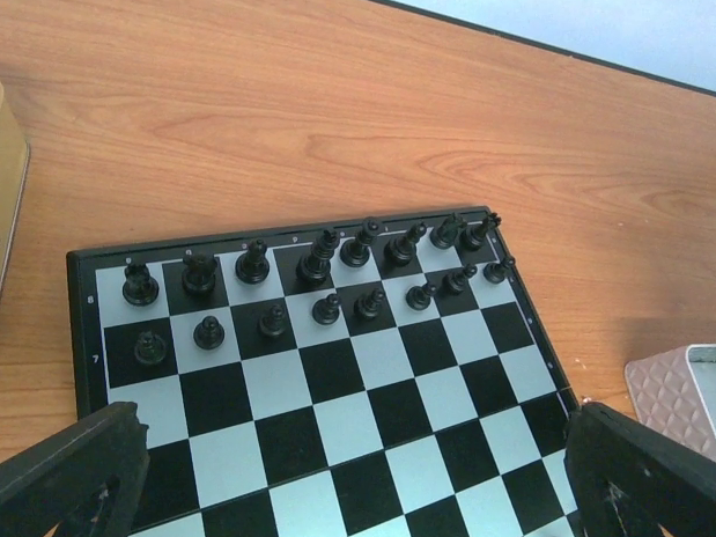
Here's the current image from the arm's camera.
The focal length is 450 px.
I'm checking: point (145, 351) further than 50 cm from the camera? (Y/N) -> N
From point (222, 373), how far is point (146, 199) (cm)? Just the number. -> 12.4
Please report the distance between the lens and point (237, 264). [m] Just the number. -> 0.256
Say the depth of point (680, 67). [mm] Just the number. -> 588
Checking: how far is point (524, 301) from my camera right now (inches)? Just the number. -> 12.5
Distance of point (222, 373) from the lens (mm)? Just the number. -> 232
